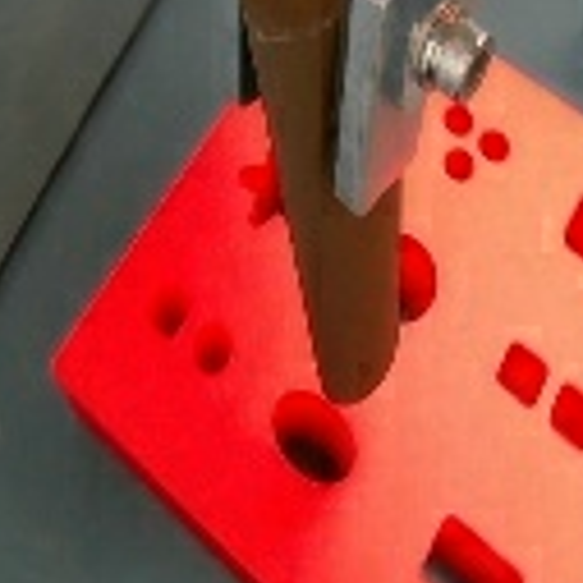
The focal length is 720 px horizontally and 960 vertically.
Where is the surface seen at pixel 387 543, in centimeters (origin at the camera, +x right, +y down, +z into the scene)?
(3.8, 7.6, 29.1)

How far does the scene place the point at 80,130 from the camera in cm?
41.4

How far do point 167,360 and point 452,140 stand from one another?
159 mm

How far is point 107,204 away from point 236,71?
0.270m

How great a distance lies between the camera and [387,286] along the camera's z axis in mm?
194

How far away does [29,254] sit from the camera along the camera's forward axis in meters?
0.387

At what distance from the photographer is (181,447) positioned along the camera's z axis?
0.304 metres

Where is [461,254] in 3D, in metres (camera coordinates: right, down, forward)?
(0.078, -0.013, 0.334)

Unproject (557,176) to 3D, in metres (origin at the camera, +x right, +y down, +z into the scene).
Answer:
(0.128, -0.042, 0.348)

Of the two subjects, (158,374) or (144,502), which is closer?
(158,374)

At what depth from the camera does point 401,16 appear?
0.349 feet

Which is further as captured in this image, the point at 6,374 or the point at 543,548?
the point at 6,374

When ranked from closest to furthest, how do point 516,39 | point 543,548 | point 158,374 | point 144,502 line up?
point 543,548
point 158,374
point 144,502
point 516,39

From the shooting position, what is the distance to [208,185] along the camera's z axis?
34.5 centimetres

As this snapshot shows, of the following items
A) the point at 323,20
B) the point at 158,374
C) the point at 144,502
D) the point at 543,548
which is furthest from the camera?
the point at 144,502

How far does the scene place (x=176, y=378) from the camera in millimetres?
313

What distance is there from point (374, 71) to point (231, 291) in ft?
0.724

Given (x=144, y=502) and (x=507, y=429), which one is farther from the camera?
(x=144, y=502)

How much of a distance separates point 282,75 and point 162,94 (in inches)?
12.35

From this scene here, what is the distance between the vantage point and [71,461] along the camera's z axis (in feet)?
1.151

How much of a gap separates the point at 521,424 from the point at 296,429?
98mm

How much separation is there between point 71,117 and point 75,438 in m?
0.139

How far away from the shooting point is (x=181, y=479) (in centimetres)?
29.9
